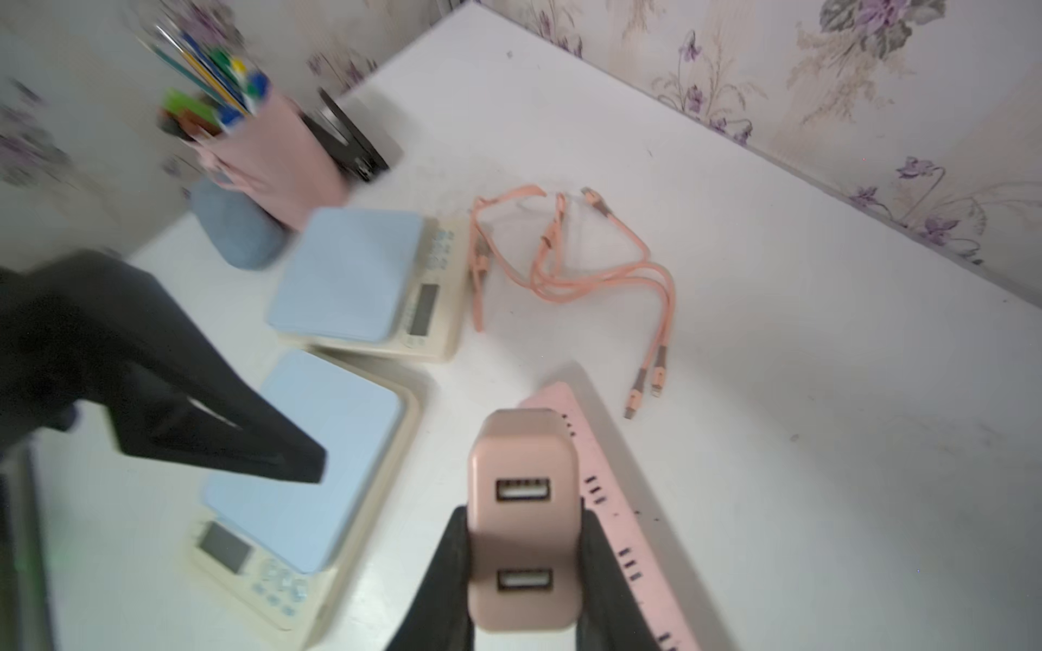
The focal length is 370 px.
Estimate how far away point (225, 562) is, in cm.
26.8
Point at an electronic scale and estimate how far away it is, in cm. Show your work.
Pixel: (370, 294)
Opposite edges: (360, 353), (380, 210)
Span in pixels = √((380 - 360)² + (353 - 210)²) = 144 px
Real span ≈ 13.1 cm
Distance from the camera = focal length · real span / span in pixels = 370 · 13.1 / 144 = 33.7 cm
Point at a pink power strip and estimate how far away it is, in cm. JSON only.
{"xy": [598, 486], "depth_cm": 24.7}
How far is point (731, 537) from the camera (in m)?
0.24
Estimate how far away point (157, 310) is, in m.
0.12
